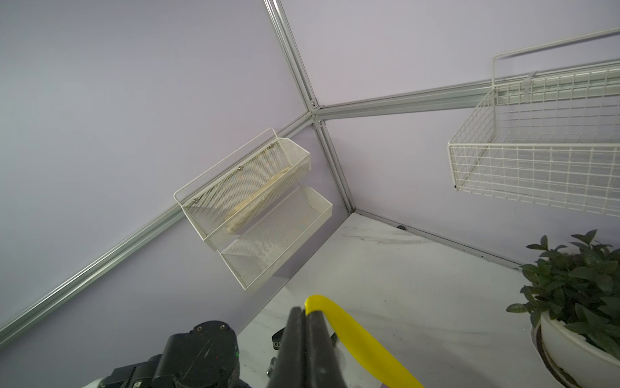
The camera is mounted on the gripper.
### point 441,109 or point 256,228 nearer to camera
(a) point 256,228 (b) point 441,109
(b)

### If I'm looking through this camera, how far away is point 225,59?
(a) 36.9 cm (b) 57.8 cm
(b)

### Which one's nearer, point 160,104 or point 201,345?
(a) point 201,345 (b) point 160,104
(a)

